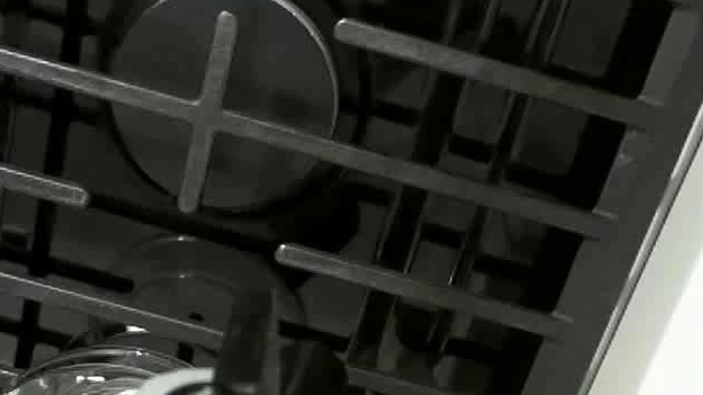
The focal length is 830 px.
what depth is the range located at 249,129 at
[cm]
35.0 cm
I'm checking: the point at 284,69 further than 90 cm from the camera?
No
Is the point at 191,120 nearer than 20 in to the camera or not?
Yes
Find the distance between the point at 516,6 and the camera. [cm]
37.2 cm
